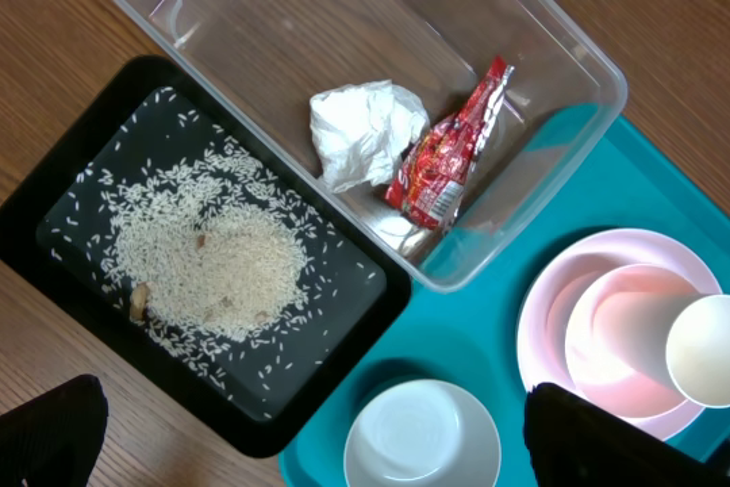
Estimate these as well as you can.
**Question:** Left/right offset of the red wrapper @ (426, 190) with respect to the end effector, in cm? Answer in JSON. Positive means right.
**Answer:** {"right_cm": 8.0}

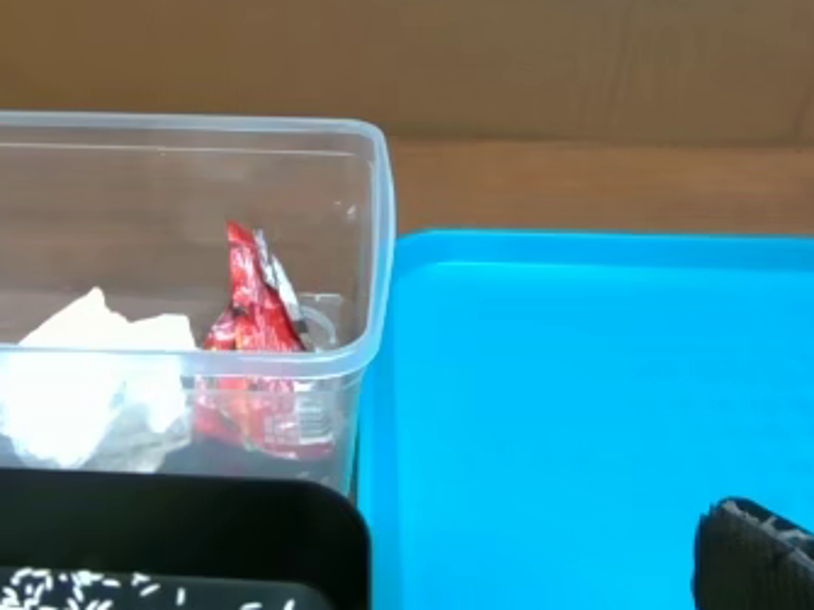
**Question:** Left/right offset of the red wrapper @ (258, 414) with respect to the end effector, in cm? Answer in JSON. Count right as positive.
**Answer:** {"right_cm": -2.0}

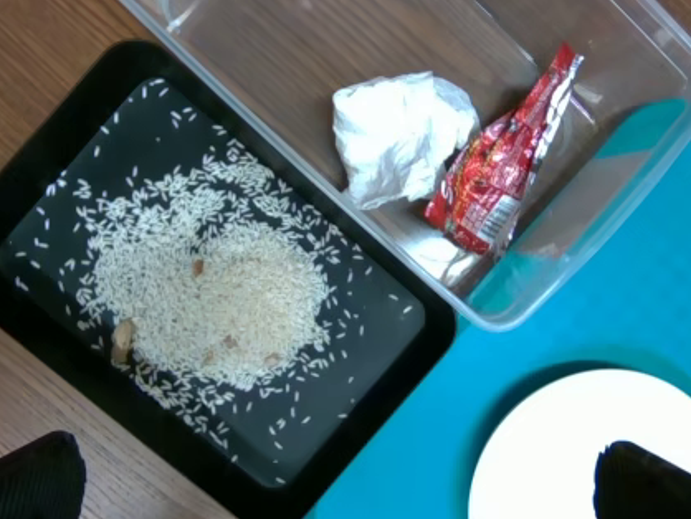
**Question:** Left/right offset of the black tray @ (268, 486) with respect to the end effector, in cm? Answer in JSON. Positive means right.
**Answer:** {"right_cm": -5.0}

